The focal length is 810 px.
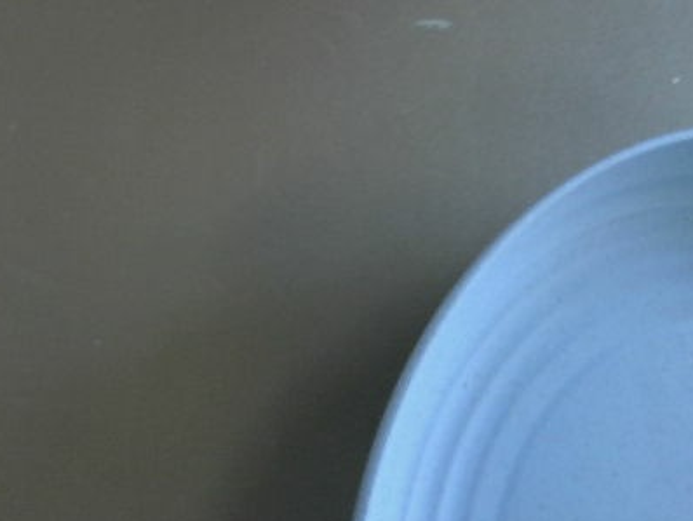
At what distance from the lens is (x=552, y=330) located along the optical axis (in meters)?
0.192

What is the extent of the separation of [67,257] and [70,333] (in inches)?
0.66

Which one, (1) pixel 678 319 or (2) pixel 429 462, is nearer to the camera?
(2) pixel 429 462

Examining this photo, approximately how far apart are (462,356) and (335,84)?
72 mm

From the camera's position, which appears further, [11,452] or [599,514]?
[599,514]

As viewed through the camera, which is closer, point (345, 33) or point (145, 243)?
point (145, 243)

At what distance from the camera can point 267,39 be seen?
192mm

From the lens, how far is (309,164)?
0.193 metres

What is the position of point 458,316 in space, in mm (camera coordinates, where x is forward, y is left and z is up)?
(178, -24, -12)

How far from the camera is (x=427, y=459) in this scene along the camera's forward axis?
178 mm

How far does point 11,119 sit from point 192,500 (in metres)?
0.092

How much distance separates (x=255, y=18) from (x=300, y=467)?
106 millimetres

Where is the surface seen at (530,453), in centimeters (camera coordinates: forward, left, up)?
(19.1, -4.2, -4.4)

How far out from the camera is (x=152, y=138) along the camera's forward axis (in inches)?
7.13

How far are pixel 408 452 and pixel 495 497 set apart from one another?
0.027 metres

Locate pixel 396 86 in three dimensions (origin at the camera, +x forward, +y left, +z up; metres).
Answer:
(0.202, -0.012, 0.043)

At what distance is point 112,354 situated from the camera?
0.174 m

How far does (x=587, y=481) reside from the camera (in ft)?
0.639

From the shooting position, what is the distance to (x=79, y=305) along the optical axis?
173 mm

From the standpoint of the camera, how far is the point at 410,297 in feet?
0.648

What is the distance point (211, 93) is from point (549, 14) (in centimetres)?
9.5
